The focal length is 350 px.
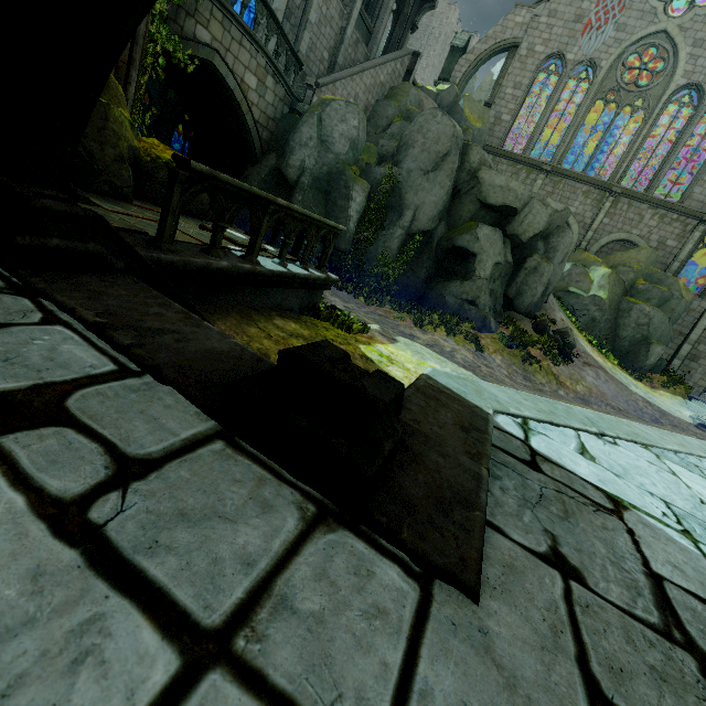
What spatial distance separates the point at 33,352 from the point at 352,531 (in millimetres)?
1500

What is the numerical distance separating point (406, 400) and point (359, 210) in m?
14.0

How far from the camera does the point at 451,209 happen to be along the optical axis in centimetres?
1634

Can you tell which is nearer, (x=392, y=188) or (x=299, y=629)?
(x=299, y=629)

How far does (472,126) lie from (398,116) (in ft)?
24.5

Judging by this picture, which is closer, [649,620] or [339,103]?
[649,620]

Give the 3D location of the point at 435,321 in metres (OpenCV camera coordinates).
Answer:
(3.38, -1.29, 14.51)

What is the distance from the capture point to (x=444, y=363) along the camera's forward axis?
9.63 metres

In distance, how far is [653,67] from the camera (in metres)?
32.3

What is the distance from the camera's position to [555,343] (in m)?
17.1

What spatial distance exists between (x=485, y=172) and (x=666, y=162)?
60.2 feet

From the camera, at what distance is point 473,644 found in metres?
1.06

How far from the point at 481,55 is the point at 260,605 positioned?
36537 mm

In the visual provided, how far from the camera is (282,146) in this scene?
14.5m

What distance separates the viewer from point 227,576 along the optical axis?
967 mm

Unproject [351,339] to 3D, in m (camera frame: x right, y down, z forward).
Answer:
(-0.03, -0.27, 6.97)

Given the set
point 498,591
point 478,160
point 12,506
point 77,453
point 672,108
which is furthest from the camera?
point 672,108

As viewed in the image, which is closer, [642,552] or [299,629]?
[299,629]

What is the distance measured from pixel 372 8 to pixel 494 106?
11.8 meters

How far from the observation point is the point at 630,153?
24.6 metres

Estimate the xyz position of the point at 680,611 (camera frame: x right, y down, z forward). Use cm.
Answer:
(150, 119, 162)

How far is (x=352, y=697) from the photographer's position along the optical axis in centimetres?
82

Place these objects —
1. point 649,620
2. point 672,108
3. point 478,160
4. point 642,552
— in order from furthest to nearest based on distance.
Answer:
point 672,108, point 478,160, point 642,552, point 649,620
